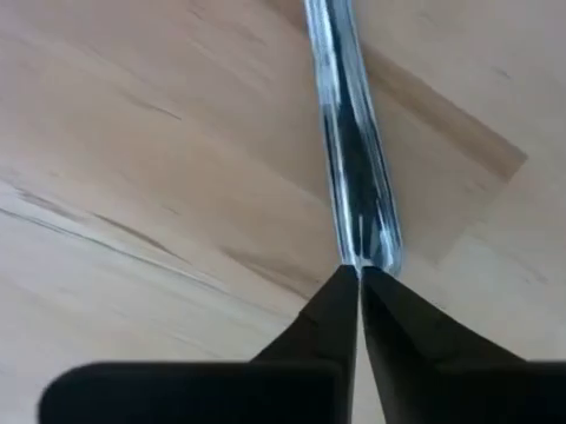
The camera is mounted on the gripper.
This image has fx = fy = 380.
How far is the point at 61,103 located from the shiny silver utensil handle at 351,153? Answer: 0.087m
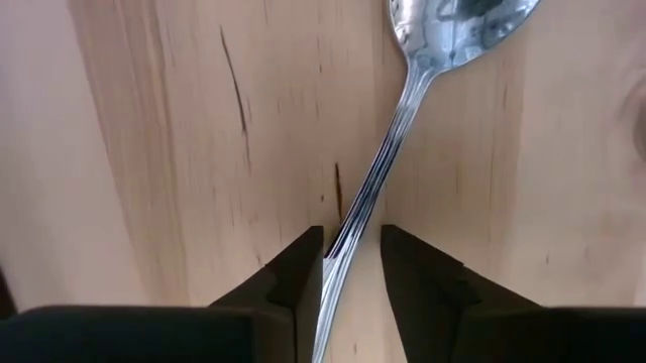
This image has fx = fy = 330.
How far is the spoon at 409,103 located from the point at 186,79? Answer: 0.067m
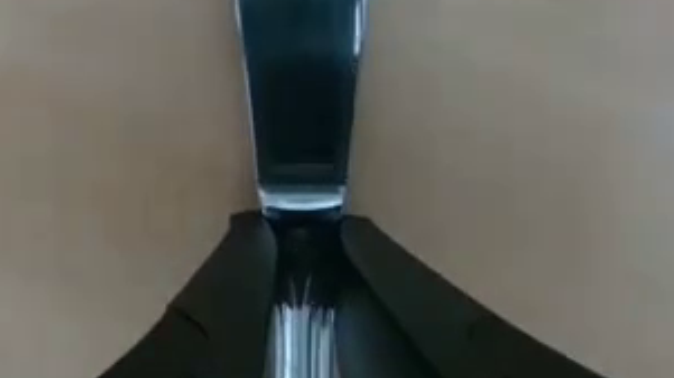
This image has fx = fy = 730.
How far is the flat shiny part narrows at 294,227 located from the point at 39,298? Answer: 0.038m
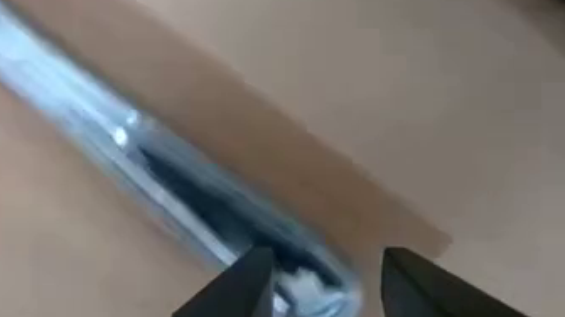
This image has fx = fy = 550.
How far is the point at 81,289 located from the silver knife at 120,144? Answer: 0.035m
